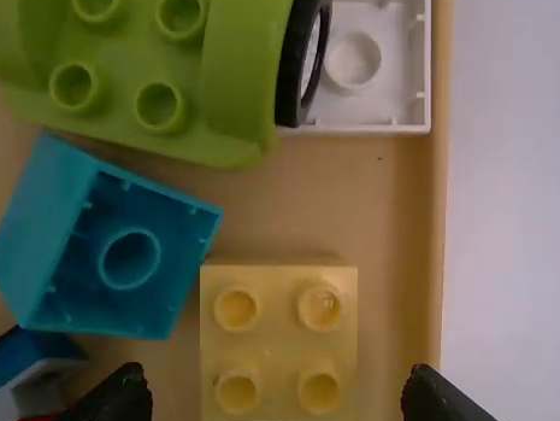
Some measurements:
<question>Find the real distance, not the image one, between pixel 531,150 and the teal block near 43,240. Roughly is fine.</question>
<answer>Approx. 11 centimetres</answer>
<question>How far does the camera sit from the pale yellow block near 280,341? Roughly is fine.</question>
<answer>Approx. 10 centimetres</answer>
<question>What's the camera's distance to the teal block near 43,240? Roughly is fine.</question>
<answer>Approx. 9 centimetres</answer>
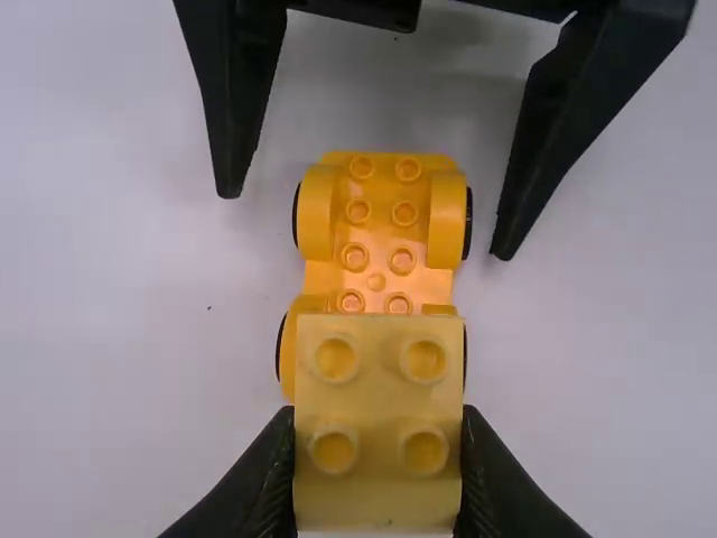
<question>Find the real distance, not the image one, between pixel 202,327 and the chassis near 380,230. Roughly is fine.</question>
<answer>Approx. 8 centimetres</answer>
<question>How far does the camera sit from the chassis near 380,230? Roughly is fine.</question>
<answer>Approx. 15 centimetres</answer>
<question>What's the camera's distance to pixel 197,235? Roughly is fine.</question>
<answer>Approx. 18 centimetres</answer>
